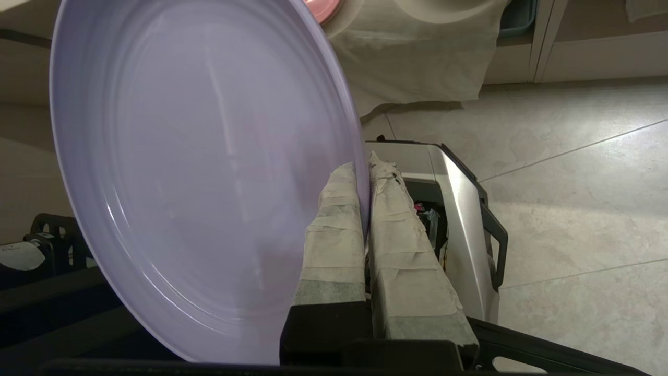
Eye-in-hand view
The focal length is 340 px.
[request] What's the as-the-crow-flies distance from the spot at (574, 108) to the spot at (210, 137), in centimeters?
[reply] approx 102.5 centimeters
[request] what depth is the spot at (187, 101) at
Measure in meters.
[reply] About 0.181 meters.
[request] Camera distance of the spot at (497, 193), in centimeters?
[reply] About 100.6 centimeters.
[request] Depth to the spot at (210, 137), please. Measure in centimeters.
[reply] 18.2 centimeters, roughly.
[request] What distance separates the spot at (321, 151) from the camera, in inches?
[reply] The spot at (321, 151) sits about 6.1 inches away.
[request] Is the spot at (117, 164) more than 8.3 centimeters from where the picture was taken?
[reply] yes
